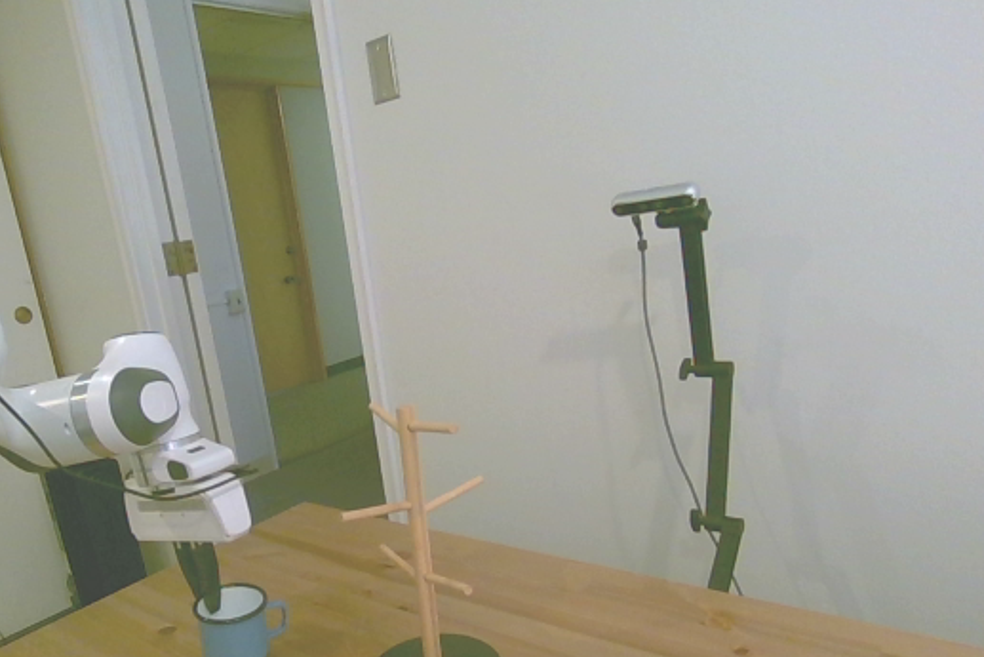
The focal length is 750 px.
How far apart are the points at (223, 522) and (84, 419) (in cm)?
18.6
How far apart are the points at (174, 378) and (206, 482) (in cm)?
13.2
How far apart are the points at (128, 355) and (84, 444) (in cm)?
11.1
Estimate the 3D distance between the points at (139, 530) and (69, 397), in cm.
24.3
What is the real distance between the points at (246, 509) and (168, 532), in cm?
12.0
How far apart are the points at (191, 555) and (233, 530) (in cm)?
9.9
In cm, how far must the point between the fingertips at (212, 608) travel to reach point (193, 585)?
3.8
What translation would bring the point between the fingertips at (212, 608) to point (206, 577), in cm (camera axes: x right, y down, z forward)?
-0.1, -4.3, -2.1
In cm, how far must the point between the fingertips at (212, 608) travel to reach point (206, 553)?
7.7
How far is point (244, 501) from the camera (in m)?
0.87
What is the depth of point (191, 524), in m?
0.89
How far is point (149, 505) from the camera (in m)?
0.93
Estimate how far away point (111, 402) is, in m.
0.76
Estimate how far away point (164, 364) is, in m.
0.87
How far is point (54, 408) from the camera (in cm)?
77.7
